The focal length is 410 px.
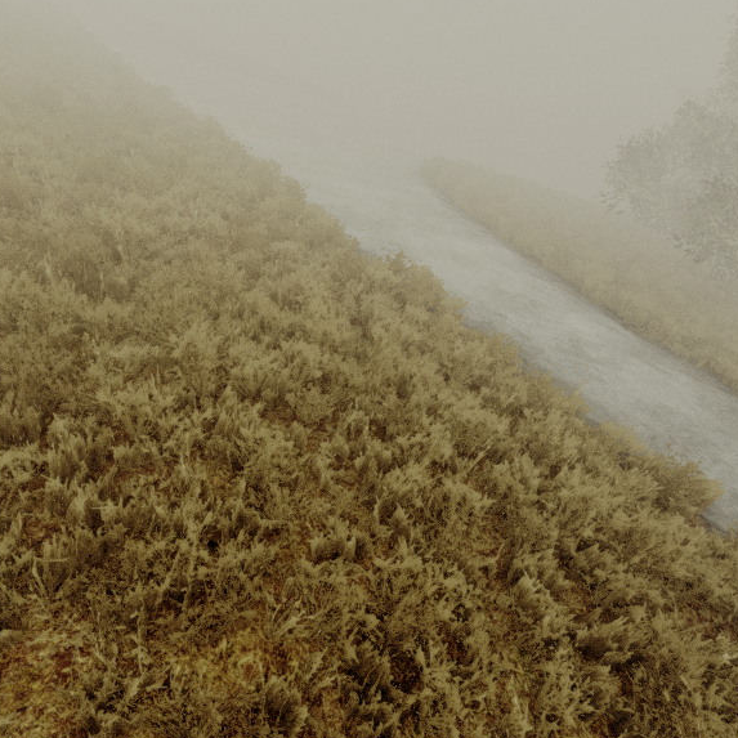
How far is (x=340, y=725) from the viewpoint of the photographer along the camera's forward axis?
2523 mm

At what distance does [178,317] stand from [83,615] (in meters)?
2.89

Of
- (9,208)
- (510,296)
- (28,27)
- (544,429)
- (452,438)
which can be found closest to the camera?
(452,438)

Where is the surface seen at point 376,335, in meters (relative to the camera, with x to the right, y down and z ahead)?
(0.10, -0.46, 5.72)

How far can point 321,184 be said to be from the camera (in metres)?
14.3

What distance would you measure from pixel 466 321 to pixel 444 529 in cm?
554

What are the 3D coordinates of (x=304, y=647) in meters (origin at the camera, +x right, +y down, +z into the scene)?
(-0.44, 1.91, 2.81)

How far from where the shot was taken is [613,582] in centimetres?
340

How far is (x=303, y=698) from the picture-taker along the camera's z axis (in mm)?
2575

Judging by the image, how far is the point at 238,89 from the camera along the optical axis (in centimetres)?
3150

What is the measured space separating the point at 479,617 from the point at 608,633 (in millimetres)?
1133

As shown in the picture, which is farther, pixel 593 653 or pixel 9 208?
pixel 9 208

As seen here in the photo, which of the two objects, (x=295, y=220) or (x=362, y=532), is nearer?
(x=362, y=532)

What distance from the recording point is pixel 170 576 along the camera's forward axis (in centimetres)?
264

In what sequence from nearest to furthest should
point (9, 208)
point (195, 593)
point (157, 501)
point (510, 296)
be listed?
point (195, 593) → point (157, 501) → point (9, 208) → point (510, 296)

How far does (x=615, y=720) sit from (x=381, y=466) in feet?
8.48

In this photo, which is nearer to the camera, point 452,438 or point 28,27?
point 452,438

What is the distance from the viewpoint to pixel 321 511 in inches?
142

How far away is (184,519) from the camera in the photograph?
109 inches

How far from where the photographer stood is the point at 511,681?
9.97ft

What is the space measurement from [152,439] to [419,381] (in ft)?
10.2
